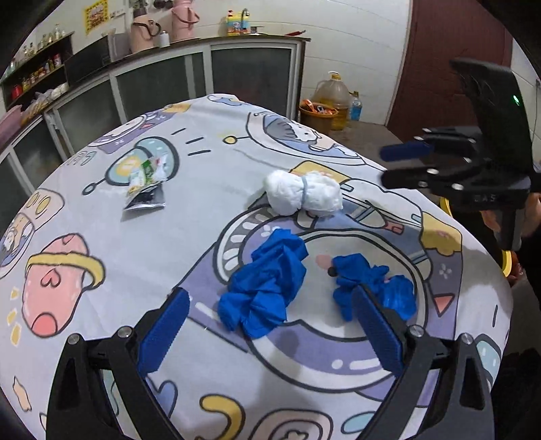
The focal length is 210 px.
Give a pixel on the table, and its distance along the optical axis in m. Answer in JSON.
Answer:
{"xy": [135, 257], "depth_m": 0.173}

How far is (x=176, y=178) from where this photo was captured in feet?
0.811

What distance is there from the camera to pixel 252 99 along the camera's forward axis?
3.395 ft

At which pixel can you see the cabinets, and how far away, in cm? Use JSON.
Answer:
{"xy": [162, 81], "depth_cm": 80.8}

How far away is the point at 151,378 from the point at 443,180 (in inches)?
10.54

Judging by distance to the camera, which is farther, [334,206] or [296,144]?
[296,144]

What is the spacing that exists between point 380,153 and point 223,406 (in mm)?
265

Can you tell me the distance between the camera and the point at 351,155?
11.82 inches

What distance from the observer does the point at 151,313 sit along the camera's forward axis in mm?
80

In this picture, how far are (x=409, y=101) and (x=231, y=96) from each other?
1.825m

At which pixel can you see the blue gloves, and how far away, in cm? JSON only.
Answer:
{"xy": [267, 287], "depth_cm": 14.2}

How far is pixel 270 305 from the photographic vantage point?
0.138 metres

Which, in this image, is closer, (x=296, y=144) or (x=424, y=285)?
(x=424, y=285)

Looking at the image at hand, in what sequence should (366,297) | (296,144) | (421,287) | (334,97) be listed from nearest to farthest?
(366,297) → (421,287) → (296,144) → (334,97)

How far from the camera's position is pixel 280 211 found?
207 millimetres

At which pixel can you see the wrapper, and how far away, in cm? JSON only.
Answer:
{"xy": [145, 189], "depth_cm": 19.8}

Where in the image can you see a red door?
[432, 67]

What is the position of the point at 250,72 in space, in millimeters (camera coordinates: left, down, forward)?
(112, -869, 895)

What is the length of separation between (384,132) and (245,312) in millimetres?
2174

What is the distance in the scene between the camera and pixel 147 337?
6.5 cm

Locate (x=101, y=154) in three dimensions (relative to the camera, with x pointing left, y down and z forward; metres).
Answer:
(0.337, -0.154, 0.292)

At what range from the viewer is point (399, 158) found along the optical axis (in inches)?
7.00
